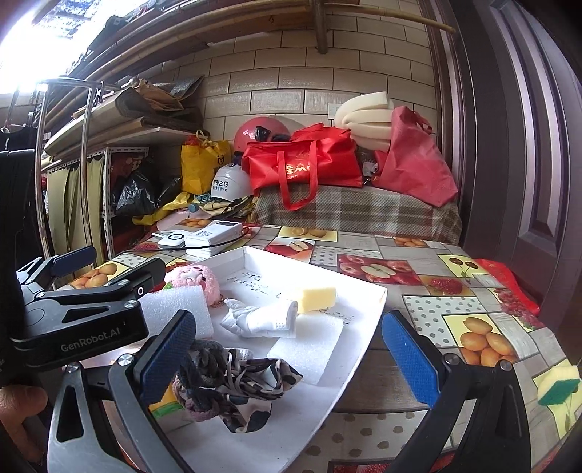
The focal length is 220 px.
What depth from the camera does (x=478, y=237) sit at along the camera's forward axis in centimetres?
60.9

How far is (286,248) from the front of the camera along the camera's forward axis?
505 mm

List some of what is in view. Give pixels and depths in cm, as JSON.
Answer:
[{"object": "white tray", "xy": [363, 291], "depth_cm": 28.2}, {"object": "table", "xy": [429, 287], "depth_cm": 34.3}]

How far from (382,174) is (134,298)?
2.626 feet

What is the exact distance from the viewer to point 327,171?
2.251 ft

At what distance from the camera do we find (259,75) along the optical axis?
0.92 m

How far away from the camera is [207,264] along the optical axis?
1.085 feet

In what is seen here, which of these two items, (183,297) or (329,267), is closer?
(183,297)

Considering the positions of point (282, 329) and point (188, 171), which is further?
point (188, 171)

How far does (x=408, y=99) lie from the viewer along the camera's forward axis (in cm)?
82.3

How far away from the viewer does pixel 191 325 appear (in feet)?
0.33

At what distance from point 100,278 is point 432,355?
459 mm

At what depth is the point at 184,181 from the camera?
0.91m

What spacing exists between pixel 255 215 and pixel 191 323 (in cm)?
72.4

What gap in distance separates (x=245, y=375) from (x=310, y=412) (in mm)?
64

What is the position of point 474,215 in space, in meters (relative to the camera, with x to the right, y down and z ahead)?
(0.666, -0.112, 0.592)

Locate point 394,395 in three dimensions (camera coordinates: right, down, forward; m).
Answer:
(0.099, 0.139, 0.158)

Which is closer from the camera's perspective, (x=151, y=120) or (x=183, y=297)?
(x=183, y=297)
